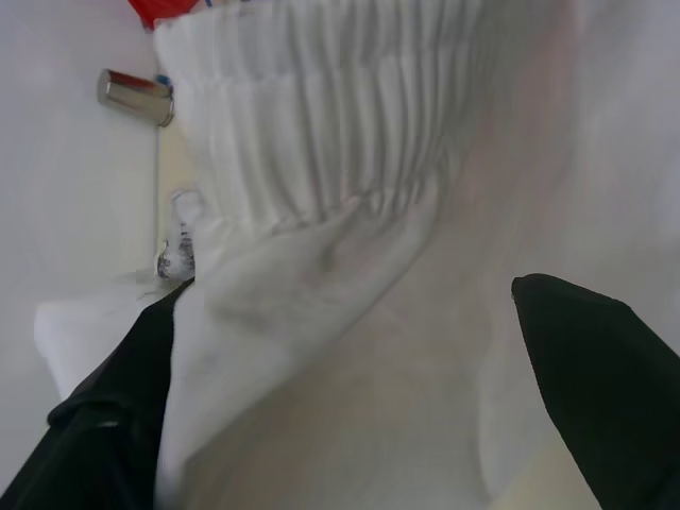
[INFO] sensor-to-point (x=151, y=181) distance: 0.606m
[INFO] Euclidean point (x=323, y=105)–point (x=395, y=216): 0.028m
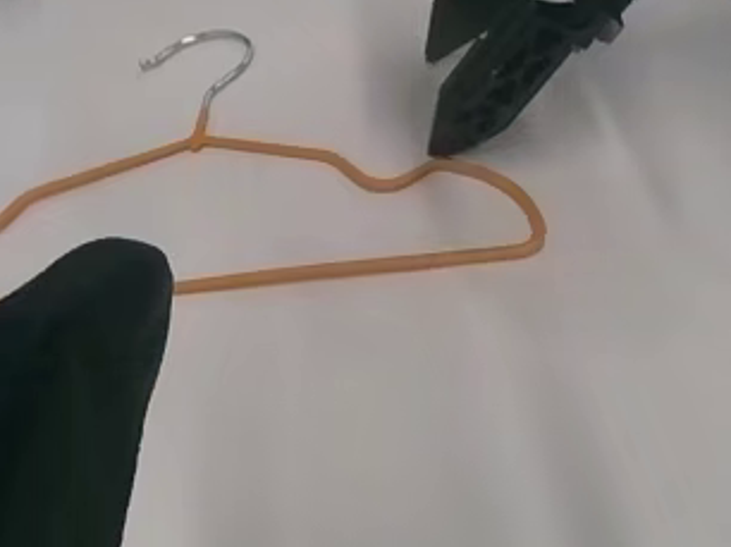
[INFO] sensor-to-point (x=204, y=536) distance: 0.267m
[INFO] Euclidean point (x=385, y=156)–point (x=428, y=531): 0.161m
